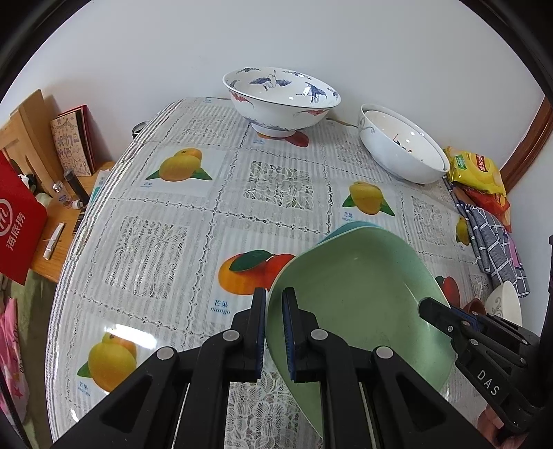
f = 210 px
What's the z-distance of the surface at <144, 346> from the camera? 14.2 cm.
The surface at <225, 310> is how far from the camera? 17.3 cm.
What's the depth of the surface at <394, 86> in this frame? 30.1 cm.
